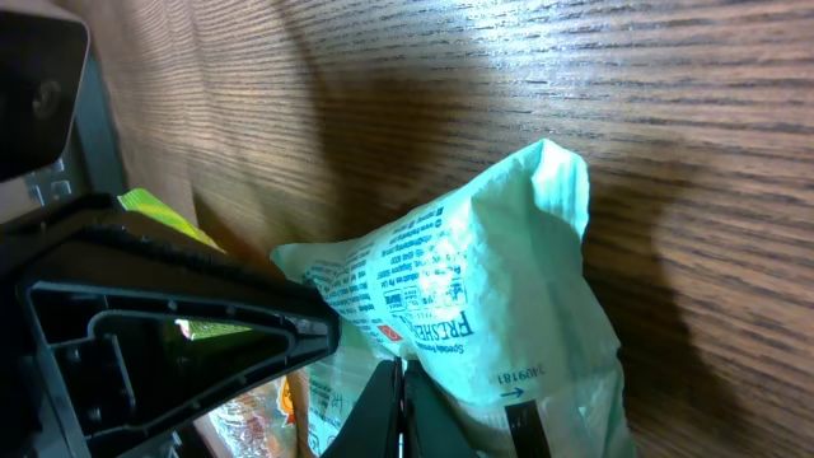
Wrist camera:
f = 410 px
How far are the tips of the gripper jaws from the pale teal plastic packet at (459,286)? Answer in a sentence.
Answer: The gap from the gripper tips to the pale teal plastic packet at (459,286) is around 3.8 cm.
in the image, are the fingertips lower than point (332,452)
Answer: No.
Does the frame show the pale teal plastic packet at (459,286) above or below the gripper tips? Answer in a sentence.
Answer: The pale teal plastic packet at (459,286) appears above the gripper tips in the frame.
